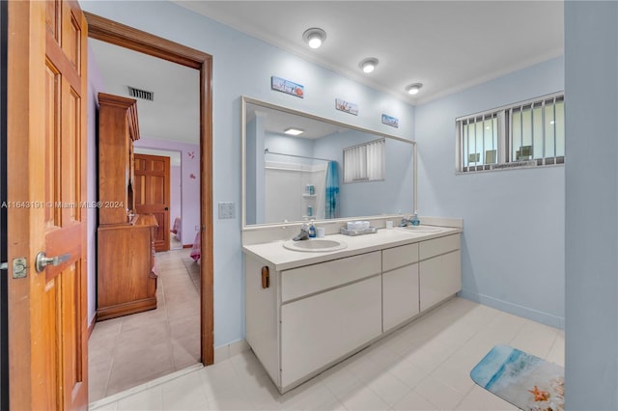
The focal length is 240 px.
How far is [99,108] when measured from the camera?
2.24 metres

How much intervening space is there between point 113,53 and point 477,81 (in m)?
3.60

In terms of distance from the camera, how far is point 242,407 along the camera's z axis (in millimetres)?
1304

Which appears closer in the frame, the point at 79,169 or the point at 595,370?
the point at 595,370

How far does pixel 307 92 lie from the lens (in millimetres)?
2088

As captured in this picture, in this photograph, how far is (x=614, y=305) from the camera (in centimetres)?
42

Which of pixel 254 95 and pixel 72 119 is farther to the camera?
pixel 254 95

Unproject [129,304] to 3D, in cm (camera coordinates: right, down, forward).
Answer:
(-179, 99, 236)

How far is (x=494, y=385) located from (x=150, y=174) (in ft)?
20.1

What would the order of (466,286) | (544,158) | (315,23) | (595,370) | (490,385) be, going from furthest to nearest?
(466,286)
(544,158)
(315,23)
(490,385)
(595,370)

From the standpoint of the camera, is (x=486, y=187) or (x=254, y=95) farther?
(x=486, y=187)

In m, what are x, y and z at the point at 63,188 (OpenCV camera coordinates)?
(-1.02, -0.07, 0.98)

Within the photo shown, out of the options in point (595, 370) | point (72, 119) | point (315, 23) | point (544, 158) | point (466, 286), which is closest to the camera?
point (595, 370)

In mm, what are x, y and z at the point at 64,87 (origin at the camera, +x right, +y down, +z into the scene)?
(-1012, -489, 976)

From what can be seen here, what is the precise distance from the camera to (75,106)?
1.12 meters

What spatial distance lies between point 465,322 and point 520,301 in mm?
641

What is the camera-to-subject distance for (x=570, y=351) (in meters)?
0.48

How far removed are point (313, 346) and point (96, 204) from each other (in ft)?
7.82

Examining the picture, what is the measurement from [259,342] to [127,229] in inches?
70.2

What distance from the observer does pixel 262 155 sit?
193 centimetres

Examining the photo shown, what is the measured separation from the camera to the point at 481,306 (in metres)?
2.50

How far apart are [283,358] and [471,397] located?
1.12 m

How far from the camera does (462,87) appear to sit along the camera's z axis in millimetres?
2658
